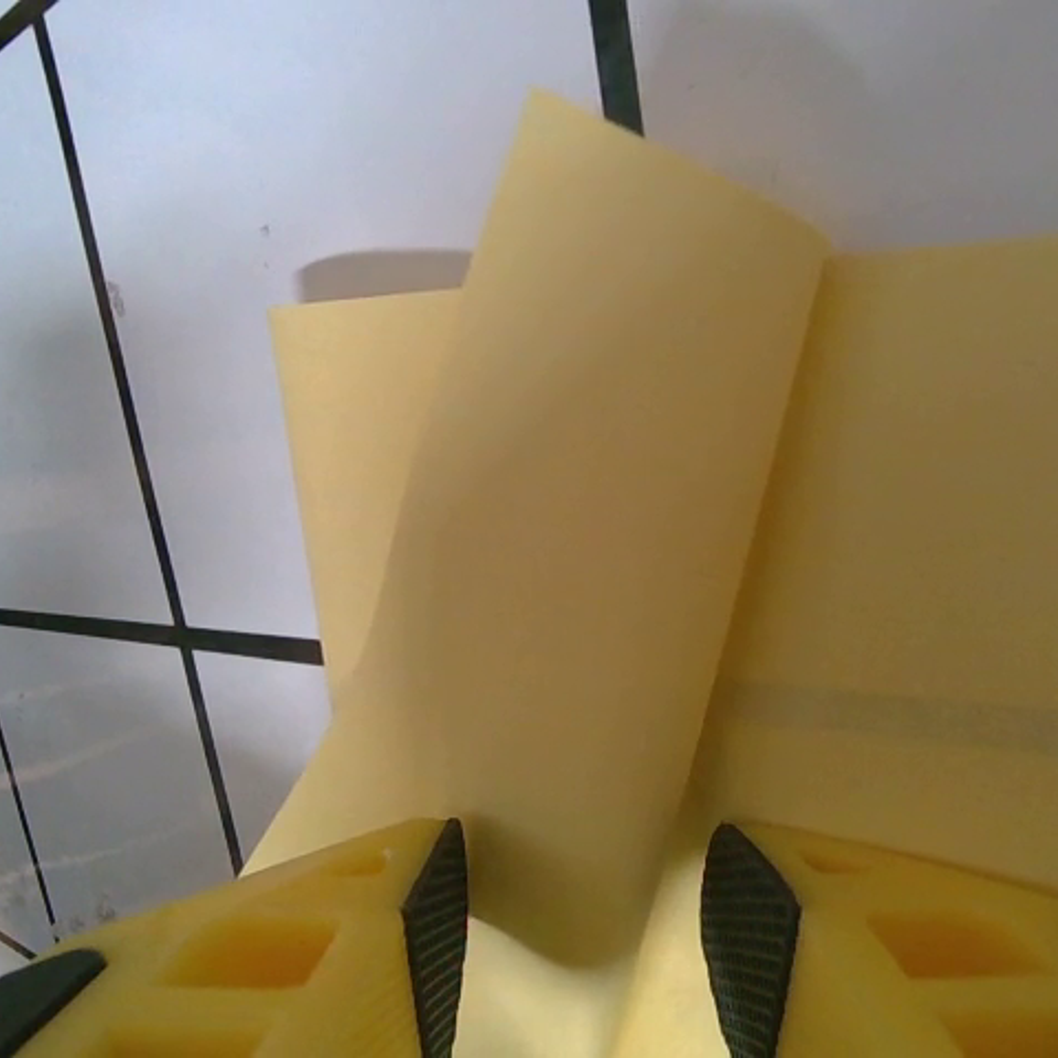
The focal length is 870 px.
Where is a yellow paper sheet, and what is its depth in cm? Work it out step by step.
Pixel: (977, 649)
Opposite edges: (946, 857), (1028, 241)
Size in the image = √((1028 − 946)² + (857 − 241)²) = 621 px
Actual size ≈ 5.2 cm
Distance from the camera = focal length × actual size / size in the image = 870 × 5.2 / 621 = 7.3 cm
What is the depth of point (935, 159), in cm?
6.5
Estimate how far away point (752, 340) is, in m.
0.074
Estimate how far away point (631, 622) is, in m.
0.085
